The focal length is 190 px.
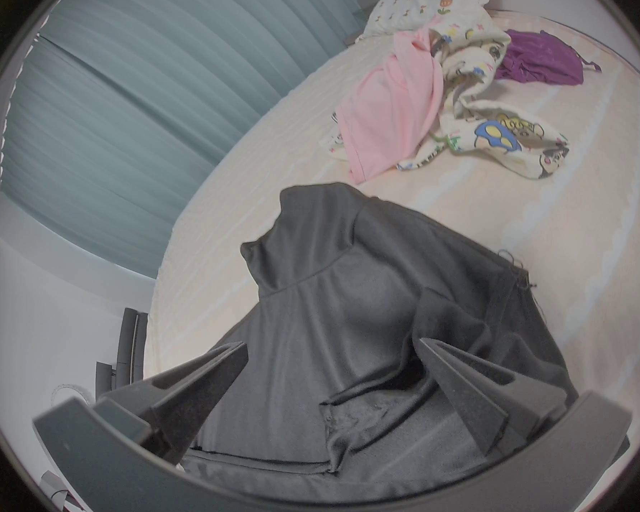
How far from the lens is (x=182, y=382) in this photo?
1.87 inches

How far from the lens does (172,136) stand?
965mm

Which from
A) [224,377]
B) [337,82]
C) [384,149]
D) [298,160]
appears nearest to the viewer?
[224,377]

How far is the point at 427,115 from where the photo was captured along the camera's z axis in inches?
5.15

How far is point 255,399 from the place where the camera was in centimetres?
17.4

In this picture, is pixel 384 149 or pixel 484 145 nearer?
pixel 484 145

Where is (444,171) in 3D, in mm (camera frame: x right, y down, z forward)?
(120, -82, 149)

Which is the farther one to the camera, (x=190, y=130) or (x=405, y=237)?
(x=190, y=130)

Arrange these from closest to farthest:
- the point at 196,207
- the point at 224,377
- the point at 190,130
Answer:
1. the point at 224,377
2. the point at 196,207
3. the point at 190,130

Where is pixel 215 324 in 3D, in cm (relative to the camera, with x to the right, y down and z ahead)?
(-17.7, 11.6, 28.2)

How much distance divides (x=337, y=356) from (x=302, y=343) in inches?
1.60

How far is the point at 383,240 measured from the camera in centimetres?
14.2

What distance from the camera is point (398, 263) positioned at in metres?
0.132

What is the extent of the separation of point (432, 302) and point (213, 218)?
22.93 inches

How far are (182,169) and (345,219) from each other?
161.9 cm

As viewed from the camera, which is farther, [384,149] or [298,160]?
[298,160]

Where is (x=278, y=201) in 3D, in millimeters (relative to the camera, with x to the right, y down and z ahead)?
(-70, -91, 301)

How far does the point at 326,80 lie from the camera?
50.6cm

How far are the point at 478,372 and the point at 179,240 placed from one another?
104.7 cm

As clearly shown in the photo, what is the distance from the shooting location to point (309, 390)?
145 mm

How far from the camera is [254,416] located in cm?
16.6
